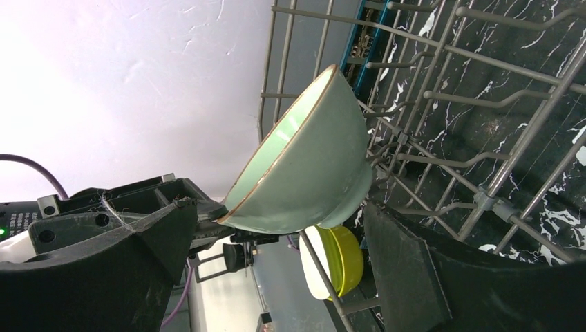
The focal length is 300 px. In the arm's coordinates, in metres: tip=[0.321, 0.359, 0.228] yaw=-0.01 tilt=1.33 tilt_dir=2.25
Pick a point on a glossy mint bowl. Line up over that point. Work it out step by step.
Glossy mint bowl: pixel (300, 188)
Where the gripper would land: (278, 204)
Offset right in the picture ≈ 0.004 m
Offset up in the picture ≈ 0.008 m
Picture right, in the arm's axes = (cos(yaw), sin(yaw)) = (cos(-0.01), sin(-0.01)) = (1.000, -0.010)
Picture up, in the arm's axes = (-sin(yaw), cos(yaw)) = (0.010, 1.000)
Move = offset right × picture right + offset up × picture up = 0.004 × (1.000, -0.010) + 0.008 × (0.010, 1.000) = (0.004, 0.008) m
New position = tip + move = (0.321, 0.359) + (0.004, 0.008) = (0.325, 0.367) m
Length of the move = √(0.004² + 0.008²) = 0.009 m
Already lined up (within 0.02 m)? 0.009 < 0.02, so yes
